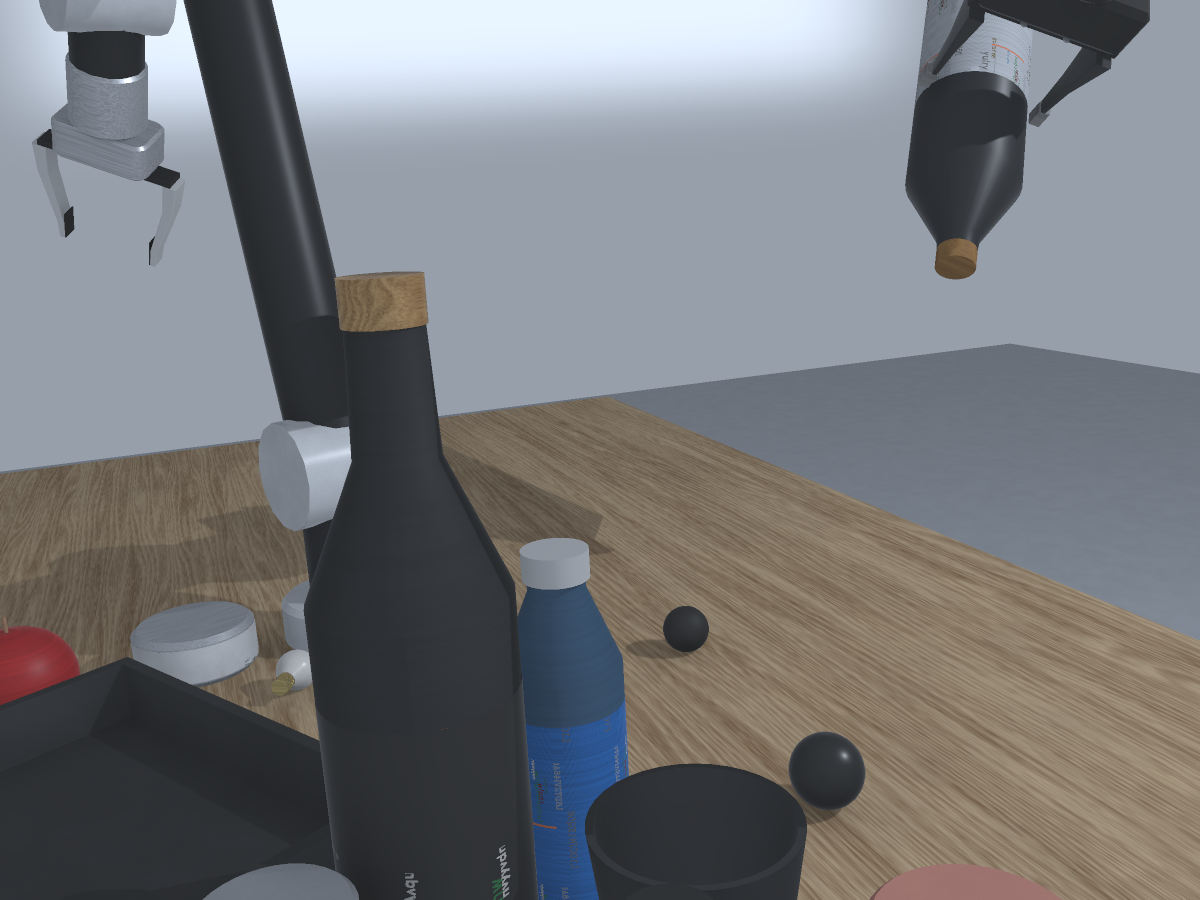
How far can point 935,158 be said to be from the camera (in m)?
0.83

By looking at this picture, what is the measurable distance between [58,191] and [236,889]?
88.0 cm

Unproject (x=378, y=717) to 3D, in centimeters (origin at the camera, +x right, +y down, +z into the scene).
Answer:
(-7.5, 9.0, 36.7)

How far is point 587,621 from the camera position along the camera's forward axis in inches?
18.36

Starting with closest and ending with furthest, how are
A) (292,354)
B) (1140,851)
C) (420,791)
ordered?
1. (420,791)
2. (1140,851)
3. (292,354)

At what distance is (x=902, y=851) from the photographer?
0.54 meters

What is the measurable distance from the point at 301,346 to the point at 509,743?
0.46 m

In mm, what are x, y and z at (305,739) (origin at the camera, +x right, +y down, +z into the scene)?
(-161, 158, 595)

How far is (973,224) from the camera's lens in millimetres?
819

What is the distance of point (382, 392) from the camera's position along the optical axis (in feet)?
1.19

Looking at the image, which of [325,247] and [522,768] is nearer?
[522,768]

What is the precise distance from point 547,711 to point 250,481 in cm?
94.5

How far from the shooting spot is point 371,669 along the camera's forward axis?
1.190 feet

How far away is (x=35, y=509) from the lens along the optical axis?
123.9 centimetres

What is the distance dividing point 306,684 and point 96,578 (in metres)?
0.37

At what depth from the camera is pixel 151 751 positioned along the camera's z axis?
668 mm

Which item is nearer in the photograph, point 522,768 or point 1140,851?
point 522,768

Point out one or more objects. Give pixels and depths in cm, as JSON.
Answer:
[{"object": "bottle", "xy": [567, 711], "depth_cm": 45.9}, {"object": "ball", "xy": [827, 770], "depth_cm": 55.7}]
